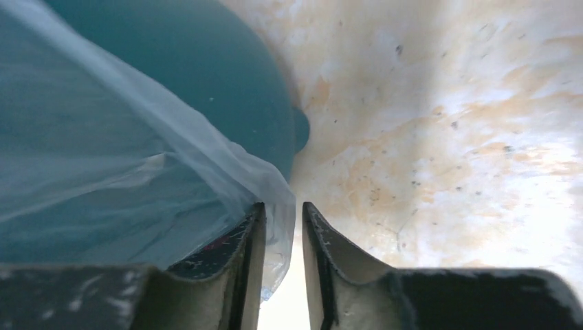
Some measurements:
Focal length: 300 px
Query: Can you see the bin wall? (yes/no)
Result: yes
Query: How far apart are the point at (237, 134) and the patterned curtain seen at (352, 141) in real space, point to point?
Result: no patterned curtain in view
